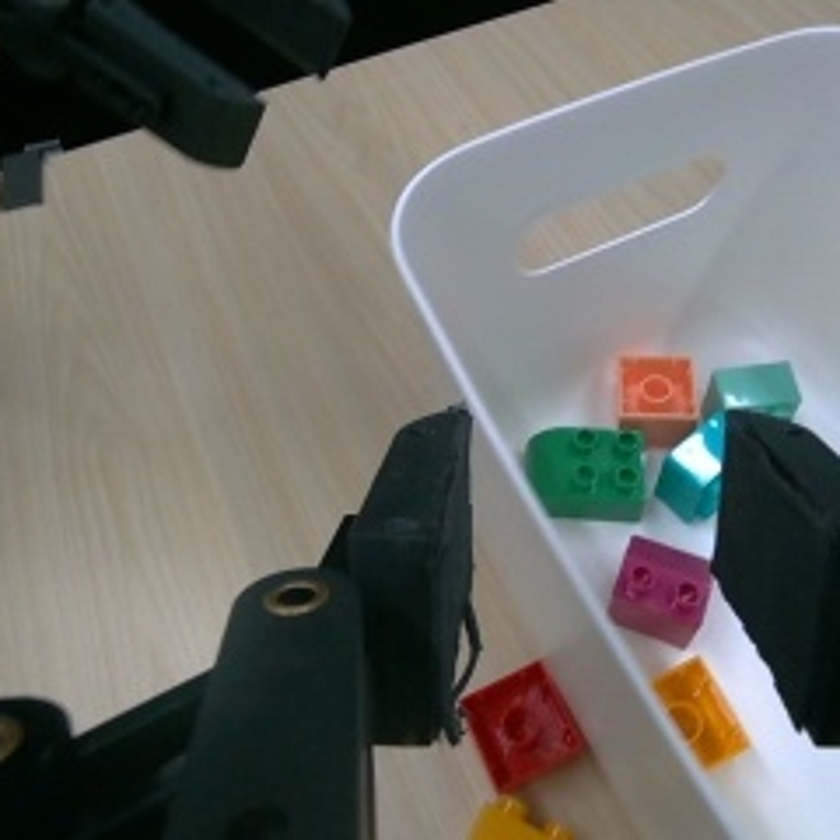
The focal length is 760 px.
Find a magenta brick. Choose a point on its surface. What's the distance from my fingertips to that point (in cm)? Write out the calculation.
Where the fingertips would meet: pixel (590, 463), depth ~ 11.2 cm
Magenta brick: pixel (666, 586), depth ~ 26.2 cm
Ahead = object depth - fingertip depth = 26.2 - 11.2 = 15.0 cm
Right of the fingertips ~ 3.8 cm
Down from the fingertips ~ 5.1 cm
Distance = sqrt(ahead**2 + right**2 + down**2) = sqrt(15.0**2 + 3.8**2 + 5.1**2) = 16.3 cm
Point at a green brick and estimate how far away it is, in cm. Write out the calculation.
Location: (589, 470)
Opposite edges: (586, 428), (586, 519)
Apparent size = 519 - 428 = 91 px
Actual size ~ 3.6 cm
Distance from the camera = focal length * actual size / apparent size = 760 * 3.6 / 91 = 30.1 cm
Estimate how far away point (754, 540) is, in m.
0.086
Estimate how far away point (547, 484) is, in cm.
29.4
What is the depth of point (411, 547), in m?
0.069
